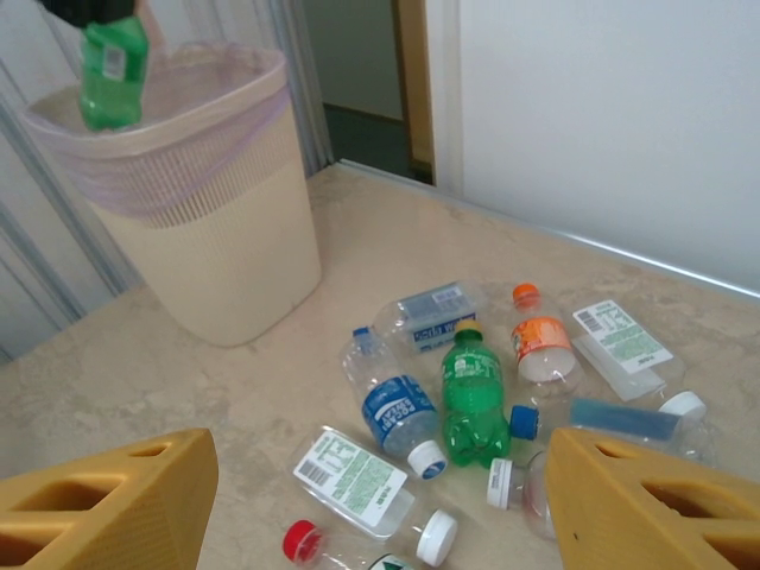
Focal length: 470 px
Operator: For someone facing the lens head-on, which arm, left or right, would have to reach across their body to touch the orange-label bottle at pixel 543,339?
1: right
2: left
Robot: 1
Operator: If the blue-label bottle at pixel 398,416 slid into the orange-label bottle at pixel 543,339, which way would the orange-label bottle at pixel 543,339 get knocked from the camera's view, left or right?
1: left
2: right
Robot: 2
